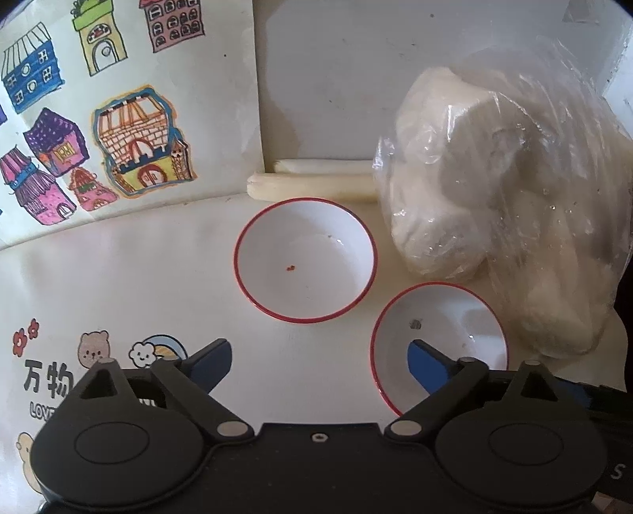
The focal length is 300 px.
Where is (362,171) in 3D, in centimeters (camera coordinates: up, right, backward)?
(8.3, 3.5, -23.2)

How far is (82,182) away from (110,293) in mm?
108

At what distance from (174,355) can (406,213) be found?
7.23 inches

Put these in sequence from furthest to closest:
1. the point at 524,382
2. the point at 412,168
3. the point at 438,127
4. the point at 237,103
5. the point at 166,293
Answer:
1. the point at 166,293
2. the point at 237,103
3. the point at 412,168
4. the point at 438,127
5. the point at 524,382

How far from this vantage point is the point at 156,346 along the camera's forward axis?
191 millimetres

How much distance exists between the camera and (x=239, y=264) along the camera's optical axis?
7.13 inches

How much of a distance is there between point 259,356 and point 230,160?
0.15 meters

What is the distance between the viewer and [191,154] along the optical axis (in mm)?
207

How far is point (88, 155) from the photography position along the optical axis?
17.7 cm

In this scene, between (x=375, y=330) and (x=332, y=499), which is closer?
(x=332, y=499)

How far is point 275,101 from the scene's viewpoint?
0.604ft

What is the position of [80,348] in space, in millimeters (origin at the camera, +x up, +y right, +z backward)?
(-65, -204, -184)

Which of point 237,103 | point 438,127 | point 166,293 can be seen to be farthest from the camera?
point 166,293

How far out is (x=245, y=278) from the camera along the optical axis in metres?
0.18

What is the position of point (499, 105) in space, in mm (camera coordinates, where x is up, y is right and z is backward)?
(72, 77, -95)

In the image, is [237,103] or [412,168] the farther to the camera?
[237,103]

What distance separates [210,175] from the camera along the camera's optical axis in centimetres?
22.8

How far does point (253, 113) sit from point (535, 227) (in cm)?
19.5

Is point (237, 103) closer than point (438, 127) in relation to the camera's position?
No

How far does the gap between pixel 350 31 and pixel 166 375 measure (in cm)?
20.5

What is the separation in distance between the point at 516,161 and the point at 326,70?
0.13 metres

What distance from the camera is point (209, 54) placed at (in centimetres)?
14.0

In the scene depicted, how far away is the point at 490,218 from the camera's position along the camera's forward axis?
6.02 inches
